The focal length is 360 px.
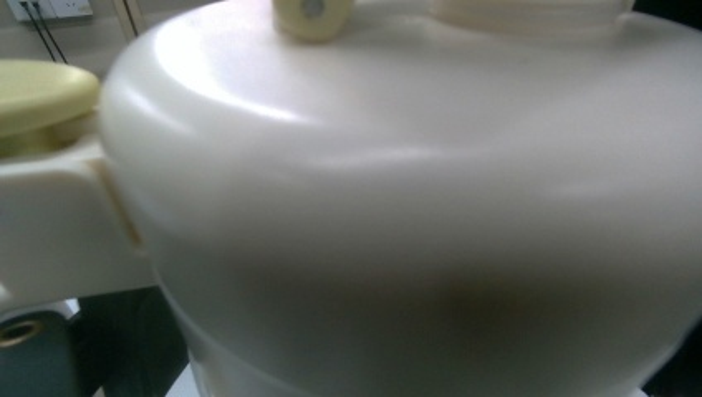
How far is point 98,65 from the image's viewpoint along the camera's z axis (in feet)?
3.52

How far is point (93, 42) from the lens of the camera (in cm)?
104.4

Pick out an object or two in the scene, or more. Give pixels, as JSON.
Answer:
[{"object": "white container", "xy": [398, 205]}]

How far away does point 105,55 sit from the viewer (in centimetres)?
107.4

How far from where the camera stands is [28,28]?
0.94 metres
